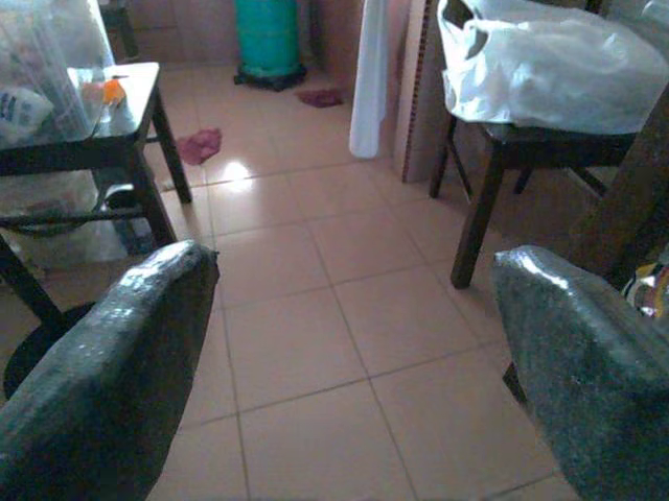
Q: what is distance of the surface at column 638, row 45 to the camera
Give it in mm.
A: 789 millimetres
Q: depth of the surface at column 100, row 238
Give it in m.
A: 1.097 metres
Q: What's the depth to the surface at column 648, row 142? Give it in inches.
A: 19.7 inches
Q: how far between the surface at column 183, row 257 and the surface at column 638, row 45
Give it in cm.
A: 99.8 centimetres
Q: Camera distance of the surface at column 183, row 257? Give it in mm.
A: 85 millimetres
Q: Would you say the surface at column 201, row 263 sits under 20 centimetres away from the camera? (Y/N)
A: Y
